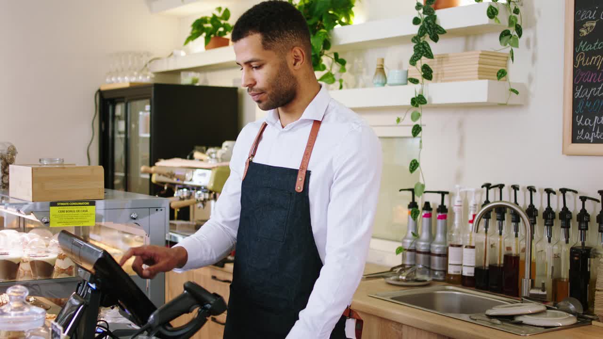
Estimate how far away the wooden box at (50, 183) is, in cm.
195.8
